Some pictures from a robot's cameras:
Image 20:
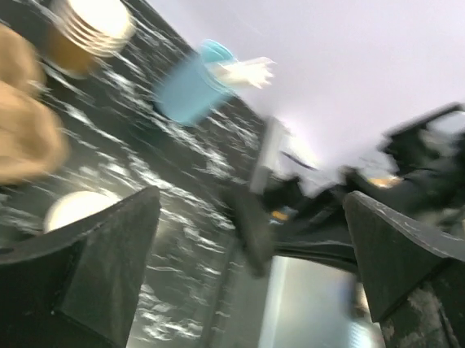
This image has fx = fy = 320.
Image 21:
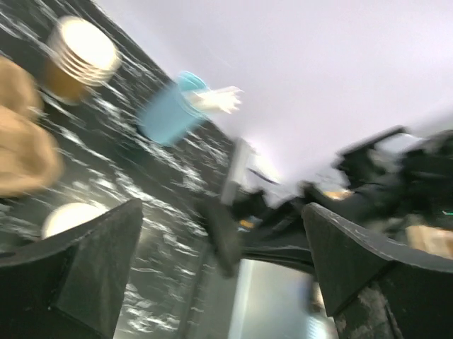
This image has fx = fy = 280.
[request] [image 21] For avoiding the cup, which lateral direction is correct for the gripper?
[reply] right
